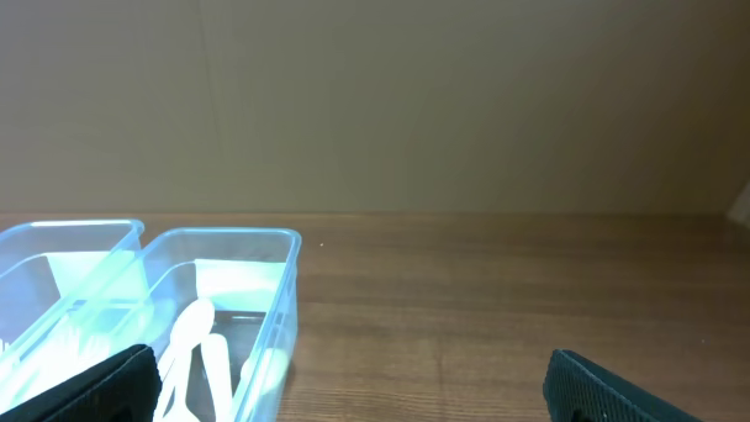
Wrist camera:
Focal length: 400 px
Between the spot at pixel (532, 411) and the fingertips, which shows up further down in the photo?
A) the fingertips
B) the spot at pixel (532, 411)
B) the spot at pixel (532, 411)
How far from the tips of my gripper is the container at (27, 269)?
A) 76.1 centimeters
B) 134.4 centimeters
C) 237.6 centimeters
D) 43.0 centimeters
D) 43.0 centimeters
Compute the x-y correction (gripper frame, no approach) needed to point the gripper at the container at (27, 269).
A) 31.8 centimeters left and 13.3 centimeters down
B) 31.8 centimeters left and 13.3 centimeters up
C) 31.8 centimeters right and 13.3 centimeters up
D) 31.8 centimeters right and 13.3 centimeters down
A) 31.8 centimeters left and 13.3 centimeters down
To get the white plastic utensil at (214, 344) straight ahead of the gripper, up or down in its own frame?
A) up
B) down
B) down
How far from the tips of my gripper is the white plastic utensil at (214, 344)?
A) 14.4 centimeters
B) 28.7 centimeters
B) 28.7 centimeters
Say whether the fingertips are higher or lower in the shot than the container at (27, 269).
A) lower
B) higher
A) lower
